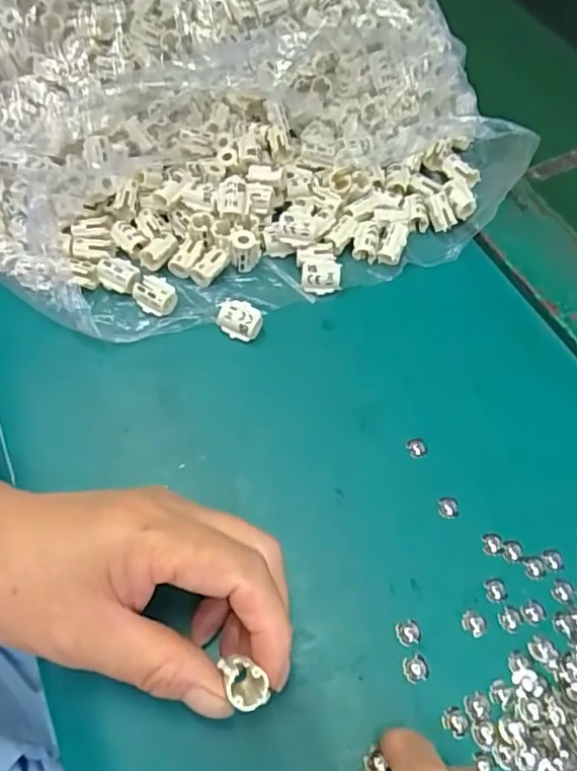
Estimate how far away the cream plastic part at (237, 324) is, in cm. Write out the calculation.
Edge pixels: (216, 321), (263, 321)
Actual span ~ 2.6 cm
Span in the image = 263 - 216 = 47 px
Focal length ~ 590 px
Depth = focal length * actual span / span in the image = 590 * 2.6 / 47 = 32.6 cm
